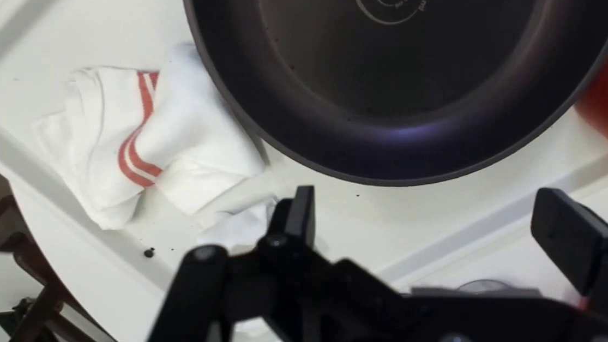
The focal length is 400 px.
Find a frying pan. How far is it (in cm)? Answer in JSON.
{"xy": [398, 66], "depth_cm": 35.6}
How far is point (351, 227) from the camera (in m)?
0.456
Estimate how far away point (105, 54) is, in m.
0.368
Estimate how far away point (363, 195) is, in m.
0.435
